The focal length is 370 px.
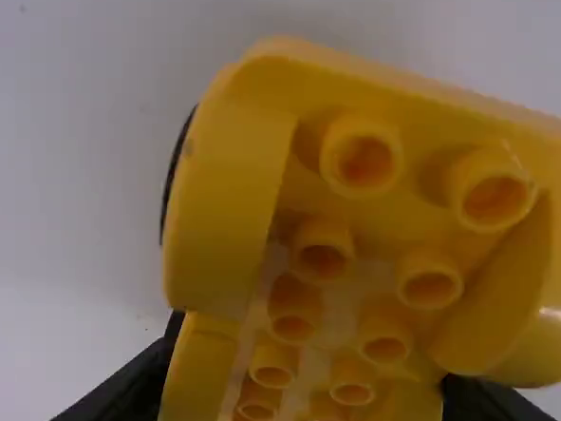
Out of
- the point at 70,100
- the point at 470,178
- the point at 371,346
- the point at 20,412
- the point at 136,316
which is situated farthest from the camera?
the point at 20,412

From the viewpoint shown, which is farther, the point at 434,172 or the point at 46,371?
the point at 46,371

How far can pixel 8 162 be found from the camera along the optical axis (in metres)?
0.11

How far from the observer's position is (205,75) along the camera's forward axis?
0.311 ft

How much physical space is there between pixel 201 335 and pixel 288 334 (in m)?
0.02

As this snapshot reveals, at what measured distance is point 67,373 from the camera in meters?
0.14

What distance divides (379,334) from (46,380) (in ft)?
0.46

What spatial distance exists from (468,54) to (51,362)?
0.17m

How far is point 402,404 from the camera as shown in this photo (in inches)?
3.01

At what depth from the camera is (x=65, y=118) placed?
105mm

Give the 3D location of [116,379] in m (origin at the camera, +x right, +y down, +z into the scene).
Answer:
(-0.030, 0.031, 0.068)

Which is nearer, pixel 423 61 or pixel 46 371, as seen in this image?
pixel 423 61

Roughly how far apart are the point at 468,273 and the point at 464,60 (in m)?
0.05

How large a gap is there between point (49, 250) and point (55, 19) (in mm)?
68

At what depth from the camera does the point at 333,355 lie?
0.08 metres

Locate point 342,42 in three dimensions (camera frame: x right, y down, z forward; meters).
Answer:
(0.015, -0.039, 0.087)

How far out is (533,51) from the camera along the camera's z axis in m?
0.08

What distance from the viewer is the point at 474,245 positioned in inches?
2.35

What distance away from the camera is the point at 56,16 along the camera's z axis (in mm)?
96

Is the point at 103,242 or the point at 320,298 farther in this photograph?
the point at 103,242

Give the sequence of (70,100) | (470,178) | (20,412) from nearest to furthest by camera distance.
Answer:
(470,178), (70,100), (20,412)

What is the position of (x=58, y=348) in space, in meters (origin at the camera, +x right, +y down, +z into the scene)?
(-0.081, 0.050, 0.137)
